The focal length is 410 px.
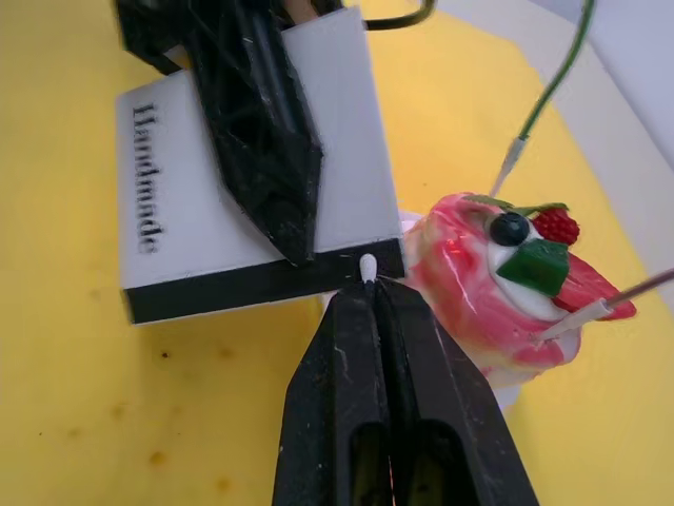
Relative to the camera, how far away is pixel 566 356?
6.05 inches

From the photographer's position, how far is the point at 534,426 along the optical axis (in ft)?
0.77

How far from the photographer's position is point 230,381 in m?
0.17

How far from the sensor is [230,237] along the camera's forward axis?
11.5cm

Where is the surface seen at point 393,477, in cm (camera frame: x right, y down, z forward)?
(0.9, 3.5, 6.4)

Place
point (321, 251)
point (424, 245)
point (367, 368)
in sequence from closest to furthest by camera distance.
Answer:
point (367, 368) < point (321, 251) < point (424, 245)

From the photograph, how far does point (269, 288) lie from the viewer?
4.28 inches

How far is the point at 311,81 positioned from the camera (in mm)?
112

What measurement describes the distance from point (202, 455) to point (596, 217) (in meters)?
0.40

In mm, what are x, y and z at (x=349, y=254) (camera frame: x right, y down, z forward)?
(4, 1, 104)

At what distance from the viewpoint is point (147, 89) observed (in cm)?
13.1

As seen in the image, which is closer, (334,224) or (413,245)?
(334,224)

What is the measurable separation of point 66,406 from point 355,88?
0.14m

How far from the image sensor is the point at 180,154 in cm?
12.4

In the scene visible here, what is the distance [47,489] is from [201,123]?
0.412ft

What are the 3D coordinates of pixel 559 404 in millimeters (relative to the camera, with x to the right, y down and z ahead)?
(139, 94, 251)

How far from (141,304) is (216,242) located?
0.03 metres

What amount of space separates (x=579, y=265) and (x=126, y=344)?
0.601 ft

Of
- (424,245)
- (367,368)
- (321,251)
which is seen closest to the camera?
(367,368)

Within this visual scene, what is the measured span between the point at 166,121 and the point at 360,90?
62 millimetres

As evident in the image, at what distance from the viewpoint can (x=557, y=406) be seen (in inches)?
9.80

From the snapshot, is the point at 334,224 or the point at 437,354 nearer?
the point at 437,354
